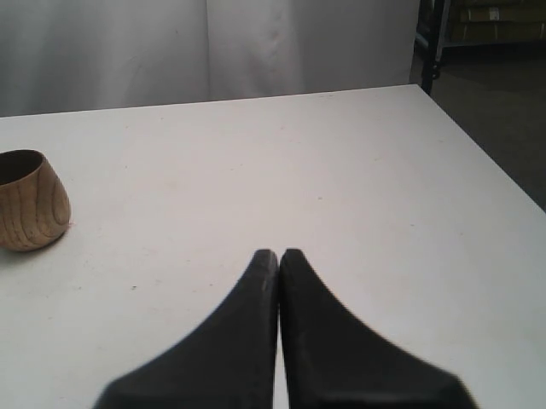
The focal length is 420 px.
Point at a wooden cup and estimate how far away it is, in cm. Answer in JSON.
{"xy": [35, 204], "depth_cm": 37.3}
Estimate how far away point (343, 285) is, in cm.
34.8
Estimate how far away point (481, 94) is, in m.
2.30
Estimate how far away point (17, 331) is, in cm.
32.2
